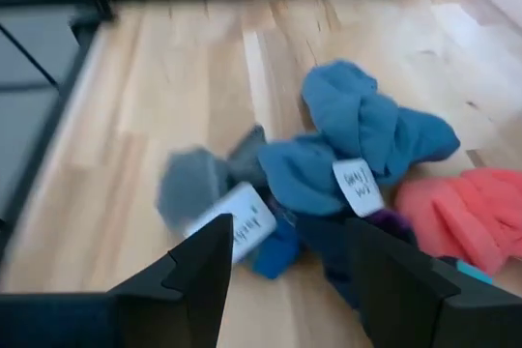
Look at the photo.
<question>Is the gripper pointing at the paper tag @ (351, 170) tightly enough, meaning within 0.02 m?</question>
<answer>No</answer>
<question>Determine if the garment @ (479, 214) is positioned left of the end effector.</question>
<answer>No</answer>
<question>Still short of the garment @ (479, 214) after the jaws advance 0.11 m straight ahead?</question>
<answer>No</answer>
<question>What's the approach distance from the fingertips to the paper tag @ (351, 170)? In metres, please.</question>
<answer>Approx. 0.089 m</answer>
